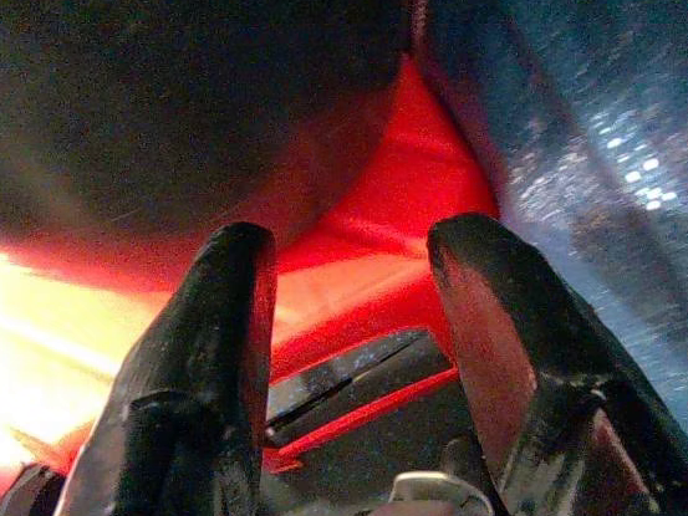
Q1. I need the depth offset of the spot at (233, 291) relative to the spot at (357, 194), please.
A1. Around -19.9 centimeters.

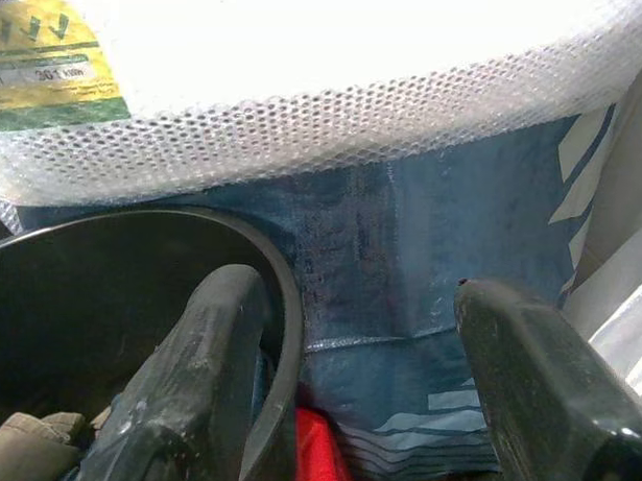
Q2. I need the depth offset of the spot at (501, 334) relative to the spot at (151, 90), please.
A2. Around -19.1 centimeters.

